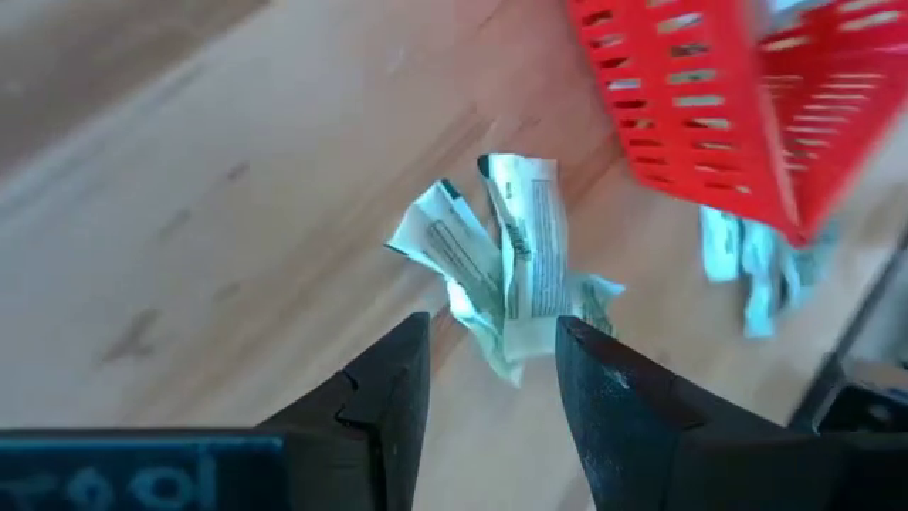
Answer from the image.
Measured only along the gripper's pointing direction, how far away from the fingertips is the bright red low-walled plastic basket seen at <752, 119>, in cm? It's 2.3 cm.
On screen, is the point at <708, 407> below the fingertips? Yes.
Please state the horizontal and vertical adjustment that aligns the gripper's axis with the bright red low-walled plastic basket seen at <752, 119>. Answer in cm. It's 6.4 cm to the right and 4.9 cm up in the gripper's frame.
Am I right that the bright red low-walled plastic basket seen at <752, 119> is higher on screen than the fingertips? Yes.
